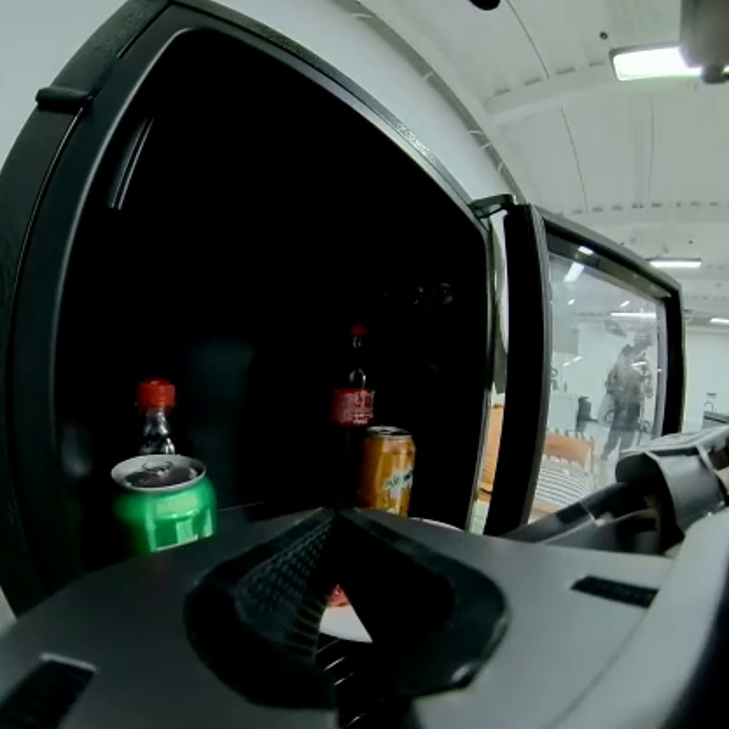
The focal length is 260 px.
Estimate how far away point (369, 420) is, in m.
0.32
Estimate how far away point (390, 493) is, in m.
0.26
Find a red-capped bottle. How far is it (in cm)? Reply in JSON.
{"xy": [154, 420], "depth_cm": 17.2}
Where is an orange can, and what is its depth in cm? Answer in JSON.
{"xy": [387, 469], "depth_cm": 26.1}
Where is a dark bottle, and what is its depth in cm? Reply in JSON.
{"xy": [357, 387], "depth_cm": 32.2}
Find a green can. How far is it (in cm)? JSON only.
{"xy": [163, 499], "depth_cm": 10.9}
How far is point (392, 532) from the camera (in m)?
0.08
